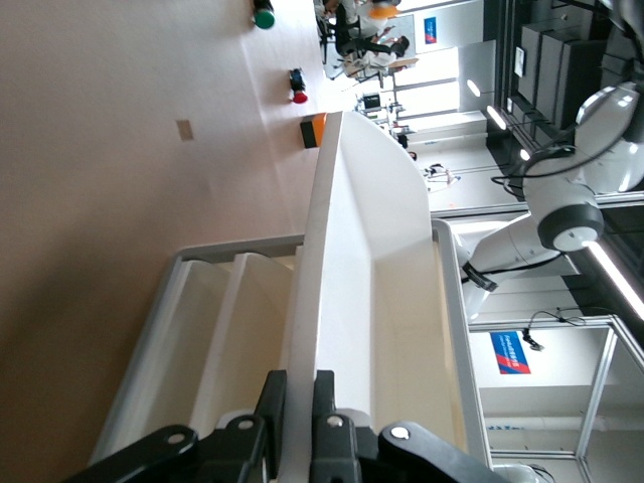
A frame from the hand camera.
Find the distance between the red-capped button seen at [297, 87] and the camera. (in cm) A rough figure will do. 95 cm
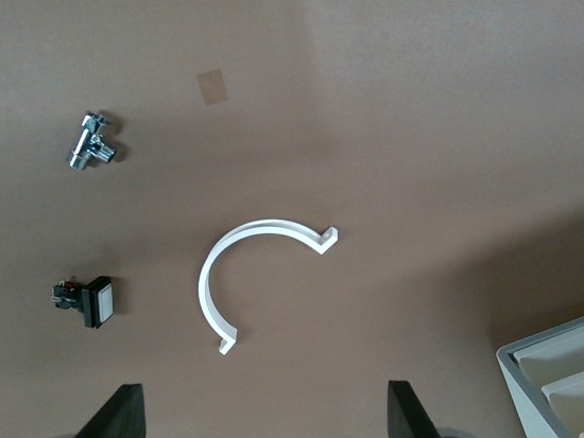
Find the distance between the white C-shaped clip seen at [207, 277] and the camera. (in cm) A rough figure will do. 46 cm
